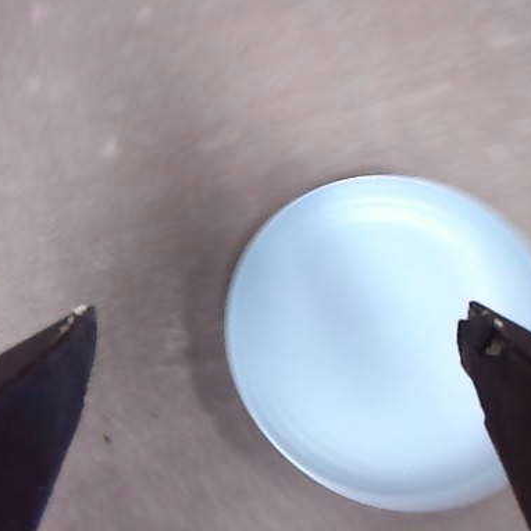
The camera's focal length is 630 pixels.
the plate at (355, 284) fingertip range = 28 cm
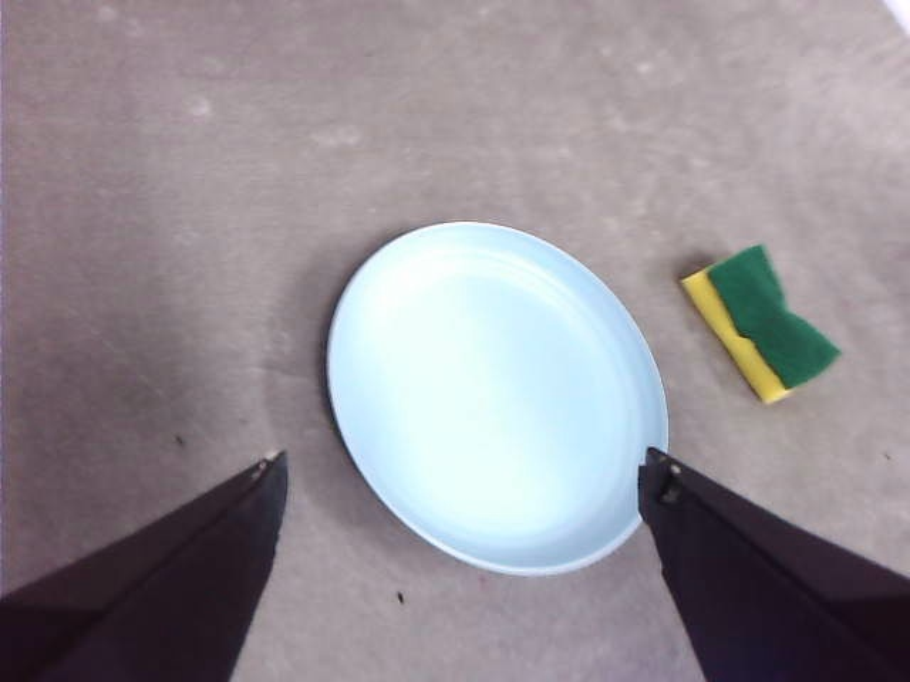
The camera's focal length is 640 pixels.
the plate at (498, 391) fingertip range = 24 cm
